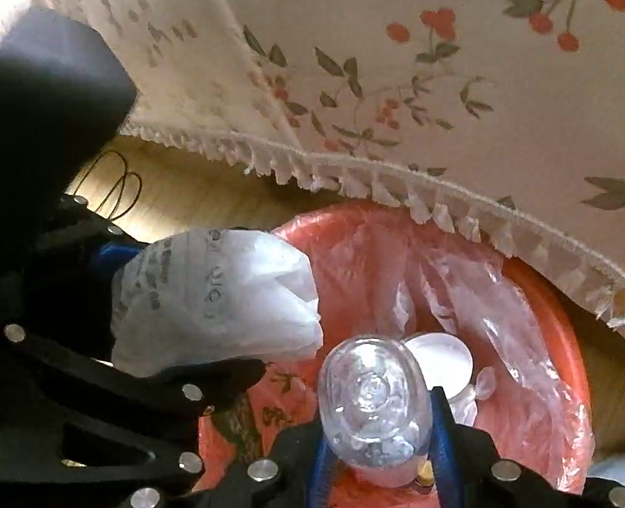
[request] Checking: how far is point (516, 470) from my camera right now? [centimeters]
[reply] About 6.3cm.
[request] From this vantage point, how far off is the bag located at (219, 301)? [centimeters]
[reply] The bag located at (219, 301) sits about 13.4cm away.
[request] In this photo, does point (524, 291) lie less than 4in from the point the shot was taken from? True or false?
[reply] false
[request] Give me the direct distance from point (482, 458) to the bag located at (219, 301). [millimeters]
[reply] It comes to 98mm.
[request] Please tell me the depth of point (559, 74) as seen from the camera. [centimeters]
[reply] The depth is 9.7cm.
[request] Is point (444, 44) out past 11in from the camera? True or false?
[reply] false
